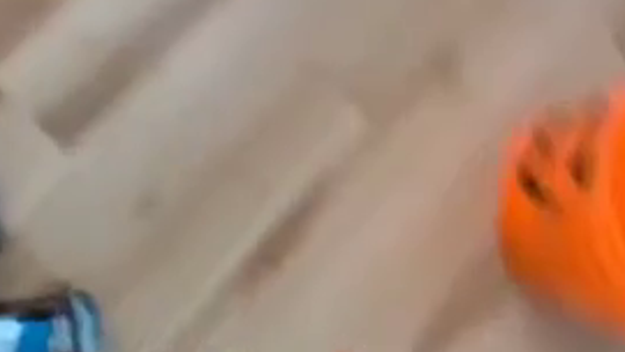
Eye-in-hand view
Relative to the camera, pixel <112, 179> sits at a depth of 31.3 cm.
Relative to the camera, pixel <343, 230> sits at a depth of 36.4 cm.
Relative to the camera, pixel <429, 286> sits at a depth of 38.6 cm.
